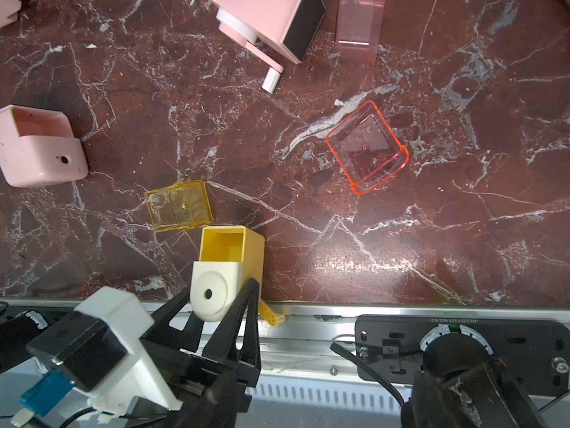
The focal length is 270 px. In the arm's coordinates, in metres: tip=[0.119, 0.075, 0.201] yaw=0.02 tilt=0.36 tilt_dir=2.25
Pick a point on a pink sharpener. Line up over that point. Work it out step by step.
Pink sharpener: pixel (35, 144)
Going straight down, the gripper lands at: (366, 250)
Offset right in the image ≈ -0.362 m
Offset up in the image ≈ 0.103 m
Image right, in the arm's axes = (cos(yaw), sin(yaw)) = (cos(0.02), sin(0.02)) = (1.000, 0.020)
Image up, in the arm's axes = (-sin(yaw), cos(yaw)) = (-0.020, 1.000)
Move = offset right × image right + offset up × image up = -0.362 × (1.000, 0.020) + 0.103 × (-0.020, 1.000) = (-0.364, 0.096) m
New position = tip + move = (0.119, 0.075) + (-0.364, 0.096) = (-0.245, 0.171) m
Length of the move = √((-0.364)² + 0.096²) = 0.376 m
Lined up before moving (within 0.02 m)? 0.376 ≥ 0.02, so no
